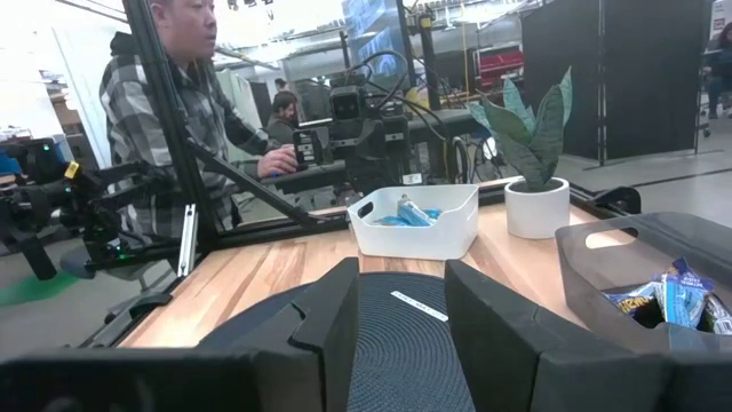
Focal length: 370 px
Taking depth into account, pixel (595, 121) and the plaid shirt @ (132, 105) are 4.011 m apart.
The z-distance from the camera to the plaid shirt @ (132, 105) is 0.752 m.
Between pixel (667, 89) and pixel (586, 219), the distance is 3.810 m.
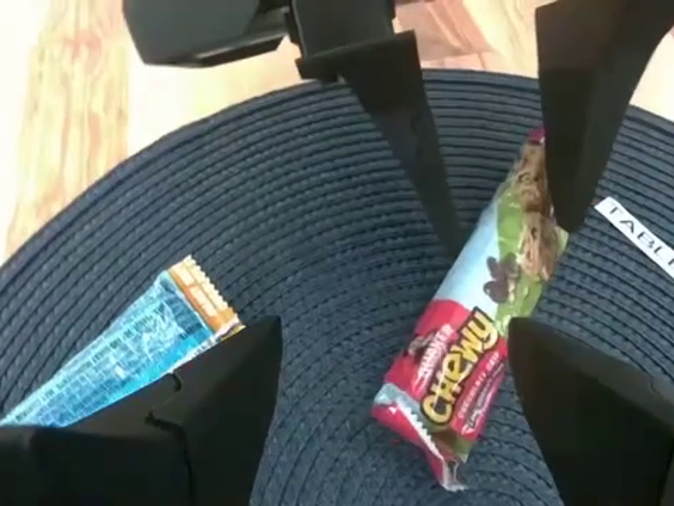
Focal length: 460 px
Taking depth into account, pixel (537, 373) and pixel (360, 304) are 0.082 m apart.
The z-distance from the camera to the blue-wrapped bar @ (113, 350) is 0.158 m.
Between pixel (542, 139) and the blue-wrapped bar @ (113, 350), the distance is 0.175 m.
